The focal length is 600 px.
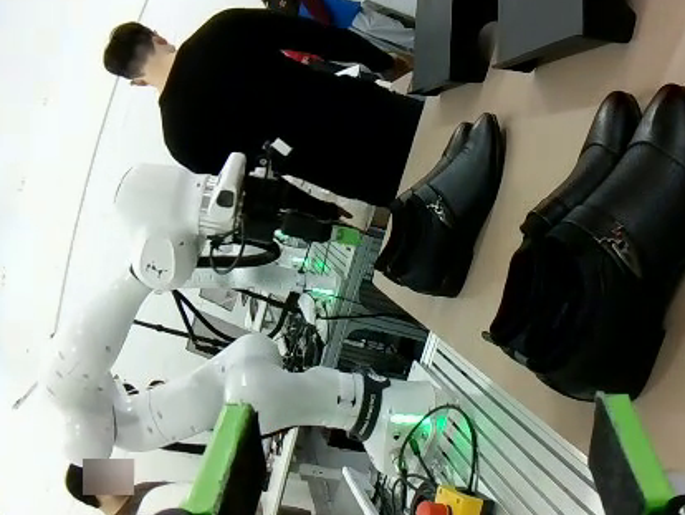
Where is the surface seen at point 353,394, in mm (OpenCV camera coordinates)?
(17, 250, 1075)

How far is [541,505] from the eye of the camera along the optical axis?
2.345 ft

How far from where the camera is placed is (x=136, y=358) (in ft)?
14.670

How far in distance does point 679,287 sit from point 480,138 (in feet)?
1.442

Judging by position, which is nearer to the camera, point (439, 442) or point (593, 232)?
point (593, 232)

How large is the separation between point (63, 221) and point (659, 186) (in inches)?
173.24

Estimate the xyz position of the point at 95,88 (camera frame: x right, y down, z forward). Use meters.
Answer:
(-1.817, -1.206, 3.995)

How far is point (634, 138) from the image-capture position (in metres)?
0.454

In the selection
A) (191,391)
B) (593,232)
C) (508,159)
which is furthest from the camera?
(191,391)

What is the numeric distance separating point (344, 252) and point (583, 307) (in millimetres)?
1869

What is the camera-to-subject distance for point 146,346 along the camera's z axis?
4.455m

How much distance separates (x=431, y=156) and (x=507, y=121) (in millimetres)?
293

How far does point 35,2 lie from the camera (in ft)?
12.196

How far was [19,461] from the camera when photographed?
3095 millimetres

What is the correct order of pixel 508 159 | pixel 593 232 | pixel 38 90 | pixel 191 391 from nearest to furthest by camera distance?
pixel 593 232
pixel 508 159
pixel 191 391
pixel 38 90

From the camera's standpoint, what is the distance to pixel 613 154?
48.6 centimetres

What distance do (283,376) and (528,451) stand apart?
1.485 ft

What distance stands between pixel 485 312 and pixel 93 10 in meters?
4.148

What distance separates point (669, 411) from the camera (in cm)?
39.7

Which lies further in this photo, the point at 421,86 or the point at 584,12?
the point at 421,86

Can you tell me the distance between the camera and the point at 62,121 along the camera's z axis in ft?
13.067

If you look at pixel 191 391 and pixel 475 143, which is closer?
pixel 475 143

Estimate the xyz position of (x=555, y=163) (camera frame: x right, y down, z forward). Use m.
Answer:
(0.248, -0.111, 0.666)
